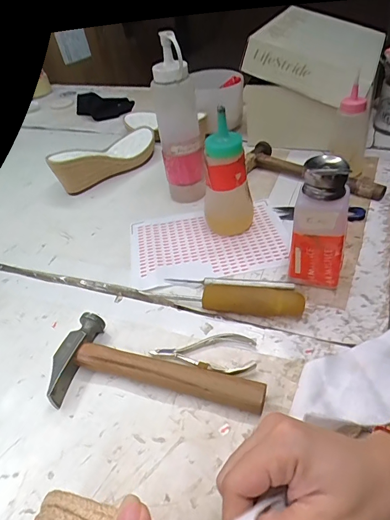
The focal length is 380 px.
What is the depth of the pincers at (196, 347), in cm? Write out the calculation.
Endpoints: (152, 350), (246, 373)
Actual size ~ 9.4 cm
Apparent size = sqrt((246 - 152)**2 + (373 - 350)**2) = 97 px
Depth = focal length * actual size / apparent size = 380 * 9.4 / 97 = 36.8 cm
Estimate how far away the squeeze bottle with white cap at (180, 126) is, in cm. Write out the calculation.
Endpoints: (163, 31), (191, 202)
Actual size ~ 23.9 cm
Apparent size = sqrt((191 - 163)**2 + (202 - 31)**2) = 173 px
Depth = focal length * actual size / apparent size = 380 * 23.9 / 173 = 52.5 cm
